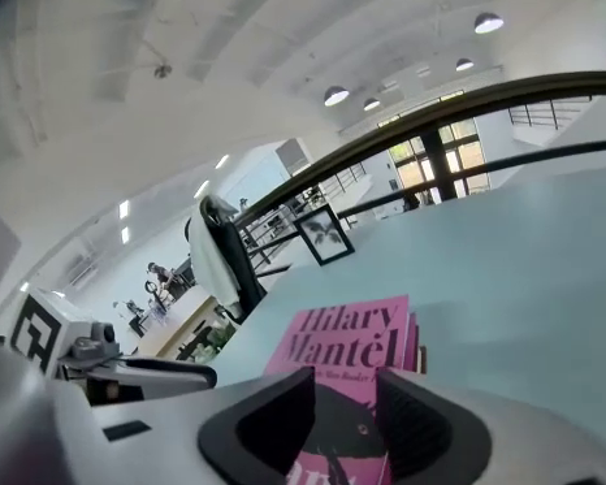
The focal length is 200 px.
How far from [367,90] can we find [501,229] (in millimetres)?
6681

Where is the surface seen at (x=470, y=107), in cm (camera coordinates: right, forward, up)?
(44.7, 38.8, 41.7)

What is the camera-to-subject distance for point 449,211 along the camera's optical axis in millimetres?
431

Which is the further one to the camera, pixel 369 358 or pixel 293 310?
pixel 293 310

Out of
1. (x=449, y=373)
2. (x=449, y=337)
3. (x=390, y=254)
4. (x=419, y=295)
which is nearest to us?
(x=449, y=373)

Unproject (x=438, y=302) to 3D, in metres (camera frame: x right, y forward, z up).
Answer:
(0.197, 0.233, -0.085)

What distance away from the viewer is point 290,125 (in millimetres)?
4725

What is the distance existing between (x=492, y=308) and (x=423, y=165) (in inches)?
295.25

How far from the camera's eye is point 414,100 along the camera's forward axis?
4.721m

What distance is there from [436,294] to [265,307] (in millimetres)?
448

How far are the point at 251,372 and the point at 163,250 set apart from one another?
6.630 metres

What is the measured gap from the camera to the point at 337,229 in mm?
517

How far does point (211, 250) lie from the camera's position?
855 mm

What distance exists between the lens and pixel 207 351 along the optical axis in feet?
2.856

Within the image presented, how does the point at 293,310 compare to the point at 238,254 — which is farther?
the point at 238,254

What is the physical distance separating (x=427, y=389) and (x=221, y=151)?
427.8cm

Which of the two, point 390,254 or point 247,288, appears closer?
point 390,254

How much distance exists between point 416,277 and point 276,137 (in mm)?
4942

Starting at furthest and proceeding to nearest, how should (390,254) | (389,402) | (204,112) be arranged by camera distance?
(204,112), (390,254), (389,402)

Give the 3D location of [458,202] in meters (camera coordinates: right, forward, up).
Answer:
(0.424, 0.441, 0.128)

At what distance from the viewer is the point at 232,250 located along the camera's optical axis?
83.2 cm

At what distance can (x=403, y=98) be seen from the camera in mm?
4792

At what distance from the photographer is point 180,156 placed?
9.698ft
